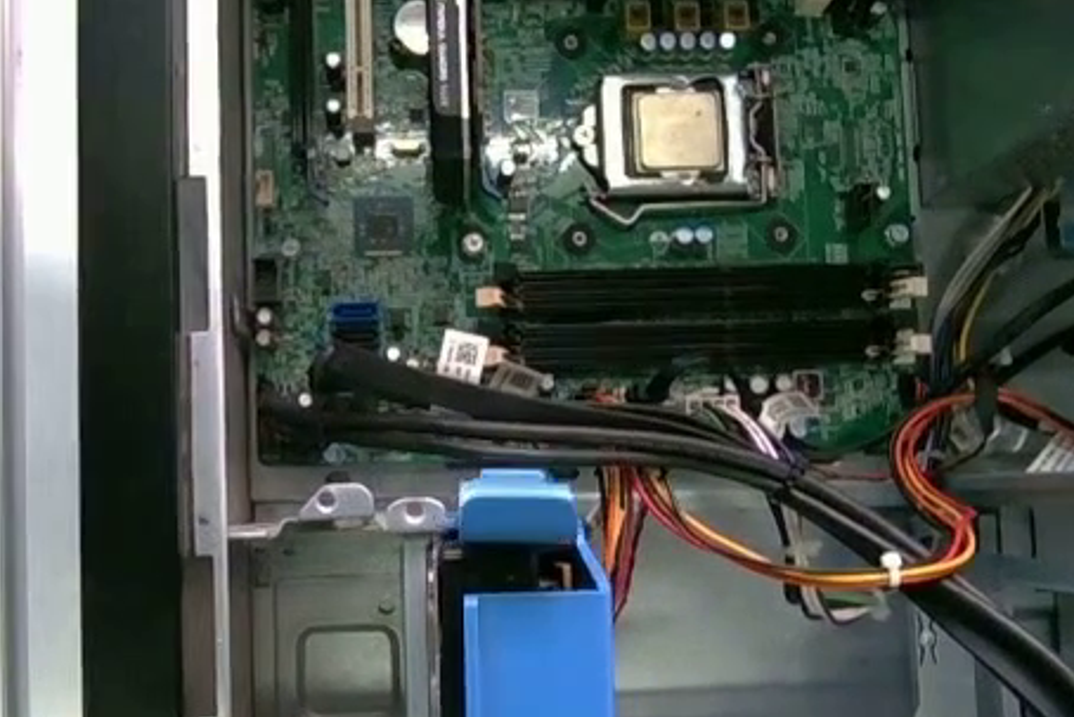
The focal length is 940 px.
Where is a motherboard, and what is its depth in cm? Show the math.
Location: (635, 228)
Endpoints: (254, 158), (911, 158)
Apparent size = 911 - 254 = 657 px
Physical size ~ 24.6 cm
Distance = focal length * physical size / apparent size = 940 * 24.6 / 657 = 35.2 cm
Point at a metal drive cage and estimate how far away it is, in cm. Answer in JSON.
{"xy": [325, 675], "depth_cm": 34.5}
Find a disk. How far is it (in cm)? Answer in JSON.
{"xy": [531, 663], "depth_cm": 12.3}
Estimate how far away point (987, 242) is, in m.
0.338
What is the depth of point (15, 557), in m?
0.351
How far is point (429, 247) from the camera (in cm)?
34.3
